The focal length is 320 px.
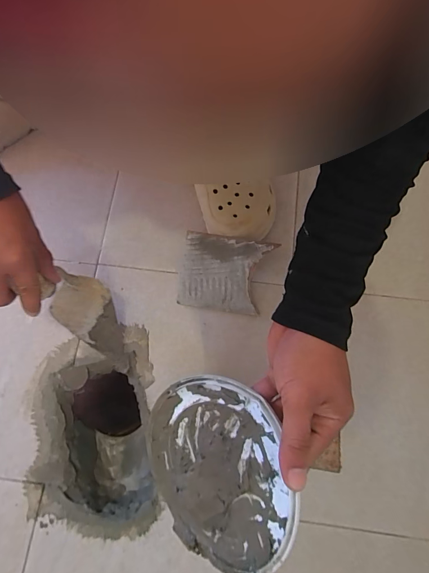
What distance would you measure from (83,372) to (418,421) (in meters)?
0.455

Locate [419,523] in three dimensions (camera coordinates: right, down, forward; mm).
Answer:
(244, 281, 389)

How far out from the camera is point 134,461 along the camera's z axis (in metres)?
0.492

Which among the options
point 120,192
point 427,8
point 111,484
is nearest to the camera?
point 427,8

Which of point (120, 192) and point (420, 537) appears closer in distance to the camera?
point (420, 537)

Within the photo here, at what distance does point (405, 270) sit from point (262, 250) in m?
0.218

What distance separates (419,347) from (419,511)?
0.197m

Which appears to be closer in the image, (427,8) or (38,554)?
(427,8)

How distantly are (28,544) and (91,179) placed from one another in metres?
0.507

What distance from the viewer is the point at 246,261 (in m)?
0.447

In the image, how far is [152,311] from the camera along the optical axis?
482 mm

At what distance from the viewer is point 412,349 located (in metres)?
0.448

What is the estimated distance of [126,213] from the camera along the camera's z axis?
20.52 inches

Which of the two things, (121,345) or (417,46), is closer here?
(417,46)

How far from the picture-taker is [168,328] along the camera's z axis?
0.473m

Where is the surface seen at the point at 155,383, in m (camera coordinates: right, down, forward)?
(-0.081, 0.133, 0.456)

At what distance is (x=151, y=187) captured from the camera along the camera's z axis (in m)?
0.531

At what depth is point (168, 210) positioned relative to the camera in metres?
0.520

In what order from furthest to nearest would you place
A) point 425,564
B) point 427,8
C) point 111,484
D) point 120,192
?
point 120,192
point 111,484
point 425,564
point 427,8

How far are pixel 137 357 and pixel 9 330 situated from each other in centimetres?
19.1

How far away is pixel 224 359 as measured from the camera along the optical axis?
45.6 centimetres

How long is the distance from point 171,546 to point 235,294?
0.319m

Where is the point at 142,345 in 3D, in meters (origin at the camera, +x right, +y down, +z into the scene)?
(-0.103, 0.083, 0.469)
